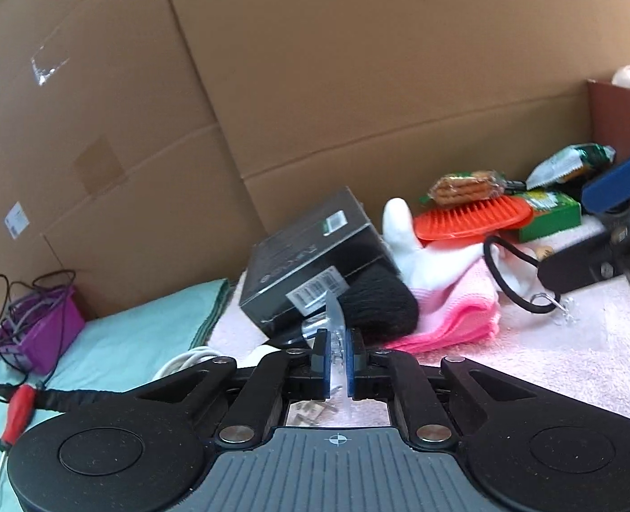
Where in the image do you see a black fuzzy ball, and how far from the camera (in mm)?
(381, 309), 186 mm

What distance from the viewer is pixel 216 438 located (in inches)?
2.37

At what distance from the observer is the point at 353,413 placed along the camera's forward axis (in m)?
0.166

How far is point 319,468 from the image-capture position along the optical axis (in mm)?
51

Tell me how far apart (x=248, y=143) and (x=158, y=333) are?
219mm

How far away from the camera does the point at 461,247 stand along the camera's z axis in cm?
19.8

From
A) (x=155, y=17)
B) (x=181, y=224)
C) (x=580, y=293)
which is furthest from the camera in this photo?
(x=181, y=224)

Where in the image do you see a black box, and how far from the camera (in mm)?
(311, 262), 211 mm

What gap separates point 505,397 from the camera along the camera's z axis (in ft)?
0.232

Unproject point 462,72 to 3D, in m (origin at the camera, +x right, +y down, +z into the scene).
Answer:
(0.128, -0.163, 0.241)

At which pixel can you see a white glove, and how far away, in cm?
[416,248], 22.5 cm

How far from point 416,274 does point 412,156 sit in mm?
130

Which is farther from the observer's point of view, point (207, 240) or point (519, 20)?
point (207, 240)

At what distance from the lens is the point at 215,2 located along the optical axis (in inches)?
9.09

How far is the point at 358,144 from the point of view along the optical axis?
288 millimetres

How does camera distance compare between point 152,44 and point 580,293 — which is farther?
point 152,44

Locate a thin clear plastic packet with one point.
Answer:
[337, 324]

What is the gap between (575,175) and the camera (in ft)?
0.719

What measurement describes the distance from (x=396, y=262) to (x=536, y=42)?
0.252 meters

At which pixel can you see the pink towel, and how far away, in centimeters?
(569, 369), 12.9 centimeters

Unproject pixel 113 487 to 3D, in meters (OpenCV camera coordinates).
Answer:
(-0.036, 0.040, 0.039)

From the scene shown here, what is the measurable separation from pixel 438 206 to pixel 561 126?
0.546ft
